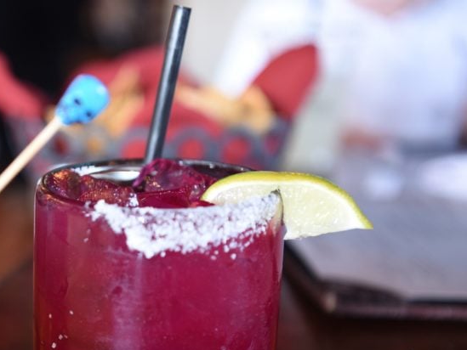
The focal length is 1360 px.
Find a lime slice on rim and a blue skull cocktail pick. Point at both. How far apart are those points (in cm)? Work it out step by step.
Lime slice on rim: pixel (298, 201), depth: about 43.5 cm
Blue skull cocktail pick: pixel (65, 113), depth: about 41.3 cm
Offset in the image plane: about 7.8 cm
Depth offset = 43.5 - 41.3 = 2.2 cm
Distance = sqrt(offset in the image plane^2 + depth offset^2) = sqrt(7.8^2 + 2.2^2) = 8.1 cm
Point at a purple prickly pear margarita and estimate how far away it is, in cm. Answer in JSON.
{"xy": [155, 305], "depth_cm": 41.7}
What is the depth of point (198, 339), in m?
0.42
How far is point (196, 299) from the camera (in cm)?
41.8
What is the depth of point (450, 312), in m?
0.57
